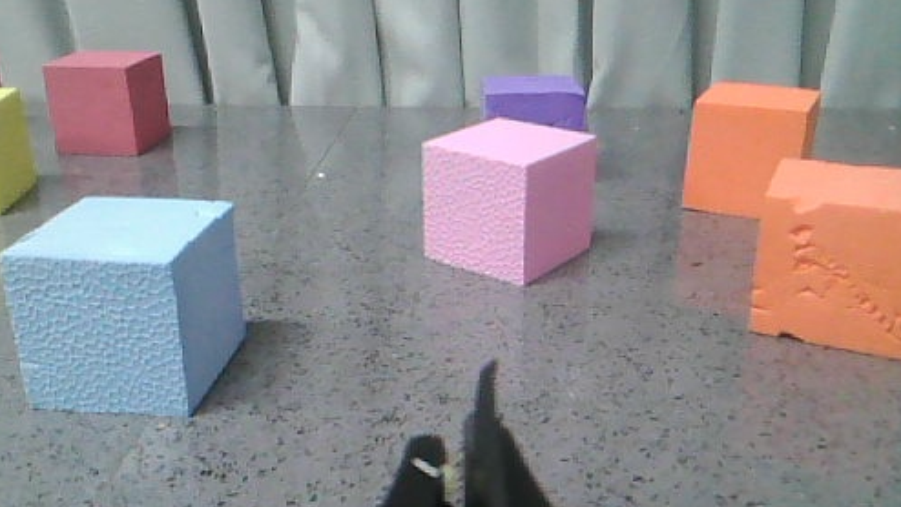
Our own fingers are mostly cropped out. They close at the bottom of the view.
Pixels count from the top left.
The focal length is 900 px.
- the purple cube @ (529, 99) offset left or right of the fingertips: Right by 0.045 m.
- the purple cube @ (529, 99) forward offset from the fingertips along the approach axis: 0.439 m.
